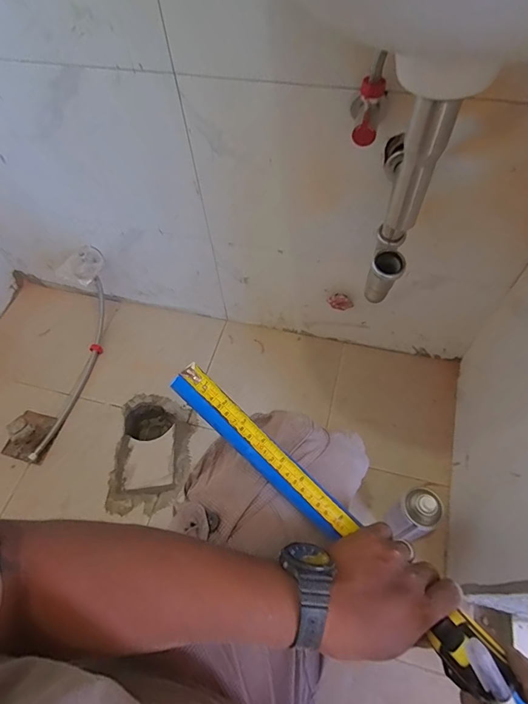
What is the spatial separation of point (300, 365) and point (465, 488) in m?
0.414

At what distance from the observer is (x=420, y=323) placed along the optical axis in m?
0.845

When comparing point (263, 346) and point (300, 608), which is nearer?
point (300, 608)

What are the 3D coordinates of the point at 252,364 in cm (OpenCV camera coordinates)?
(-2.7, 3.0, 96.2)

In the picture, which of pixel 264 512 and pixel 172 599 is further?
pixel 264 512

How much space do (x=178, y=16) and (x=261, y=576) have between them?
0.619 meters

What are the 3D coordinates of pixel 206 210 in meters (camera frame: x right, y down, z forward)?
(-0.103, -0.254, 0.730)

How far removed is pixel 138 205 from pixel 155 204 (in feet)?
0.165

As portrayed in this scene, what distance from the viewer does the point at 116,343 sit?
3.359 feet

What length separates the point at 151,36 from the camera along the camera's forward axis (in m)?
0.513

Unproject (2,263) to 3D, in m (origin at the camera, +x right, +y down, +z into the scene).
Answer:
(-0.669, -0.226, 1.037)

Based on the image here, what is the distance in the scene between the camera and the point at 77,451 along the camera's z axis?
35.00 inches

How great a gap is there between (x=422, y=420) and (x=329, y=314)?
1.000ft

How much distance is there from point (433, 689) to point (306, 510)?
50.7 centimetres

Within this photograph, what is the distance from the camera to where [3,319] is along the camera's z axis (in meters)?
1.076

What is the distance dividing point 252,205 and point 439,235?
1.027ft

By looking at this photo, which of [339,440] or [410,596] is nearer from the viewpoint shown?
[410,596]

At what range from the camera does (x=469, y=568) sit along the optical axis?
632 millimetres

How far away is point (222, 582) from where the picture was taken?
299mm

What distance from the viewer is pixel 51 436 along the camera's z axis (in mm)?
901

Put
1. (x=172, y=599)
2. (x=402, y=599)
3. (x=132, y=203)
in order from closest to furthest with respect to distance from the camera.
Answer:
(x=172, y=599) → (x=402, y=599) → (x=132, y=203)

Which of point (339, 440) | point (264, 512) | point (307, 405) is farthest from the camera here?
point (307, 405)

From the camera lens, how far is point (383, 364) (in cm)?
95.2
